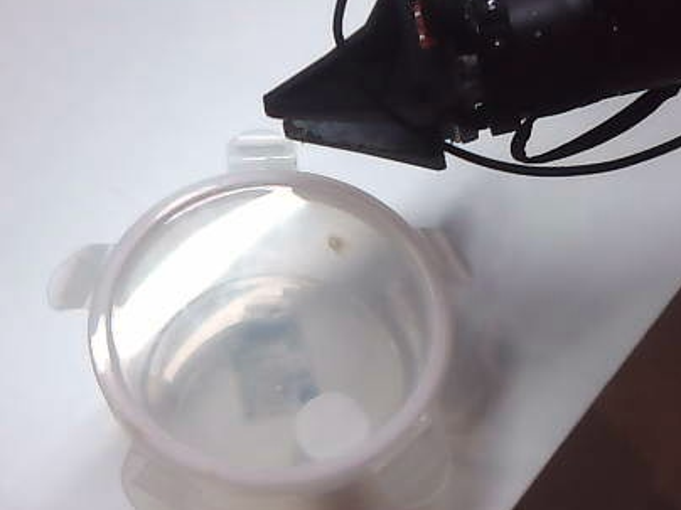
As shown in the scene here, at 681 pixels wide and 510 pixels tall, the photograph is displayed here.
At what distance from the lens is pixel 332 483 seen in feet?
1.048

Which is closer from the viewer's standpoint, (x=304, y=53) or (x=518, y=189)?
(x=518, y=189)

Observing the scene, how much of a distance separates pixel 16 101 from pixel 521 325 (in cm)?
34.3

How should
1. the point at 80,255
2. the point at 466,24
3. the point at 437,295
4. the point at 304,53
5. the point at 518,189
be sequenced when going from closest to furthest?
the point at 466,24 < the point at 437,295 < the point at 80,255 < the point at 518,189 < the point at 304,53

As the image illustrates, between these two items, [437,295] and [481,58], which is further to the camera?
[437,295]

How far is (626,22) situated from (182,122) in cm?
28.8

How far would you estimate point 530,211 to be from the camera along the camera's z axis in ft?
1.574

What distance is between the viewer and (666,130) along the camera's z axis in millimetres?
525

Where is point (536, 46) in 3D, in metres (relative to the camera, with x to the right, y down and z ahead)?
(0.077, -0.082, 0.307)

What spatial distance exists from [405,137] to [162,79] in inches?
9.51

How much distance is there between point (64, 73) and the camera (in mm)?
513

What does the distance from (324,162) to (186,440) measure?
0.197 metres

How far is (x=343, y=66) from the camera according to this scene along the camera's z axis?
32.4cm

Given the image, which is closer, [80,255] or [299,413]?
[299,413]

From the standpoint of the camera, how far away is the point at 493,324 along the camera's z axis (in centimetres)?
43.4

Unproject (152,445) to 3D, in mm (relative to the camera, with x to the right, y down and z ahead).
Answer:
(-75, 76, 302)

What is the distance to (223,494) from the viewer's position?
370 millimetres

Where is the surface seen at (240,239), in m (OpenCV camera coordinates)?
(-0.053, -0.008, 0.403)

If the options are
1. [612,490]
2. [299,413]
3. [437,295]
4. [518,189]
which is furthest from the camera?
[612,490]

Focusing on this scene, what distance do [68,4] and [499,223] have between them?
333mm

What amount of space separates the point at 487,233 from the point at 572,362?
0.095 meters

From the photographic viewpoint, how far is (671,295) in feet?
1.487

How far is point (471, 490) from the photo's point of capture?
38.1 cm
